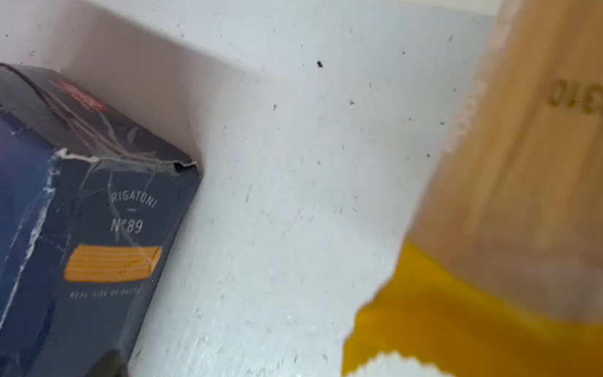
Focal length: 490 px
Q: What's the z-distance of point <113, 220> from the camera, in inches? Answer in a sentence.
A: It's roughly 8 in from the lens.
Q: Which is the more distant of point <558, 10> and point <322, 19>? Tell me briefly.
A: Farther: point <322, 19>
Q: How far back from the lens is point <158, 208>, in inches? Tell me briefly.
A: 8 in or so.
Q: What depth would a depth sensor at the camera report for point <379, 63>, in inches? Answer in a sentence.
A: It's about 7 in away.
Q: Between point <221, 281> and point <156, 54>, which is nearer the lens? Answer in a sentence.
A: Point <221, 281> is nearer the lens.
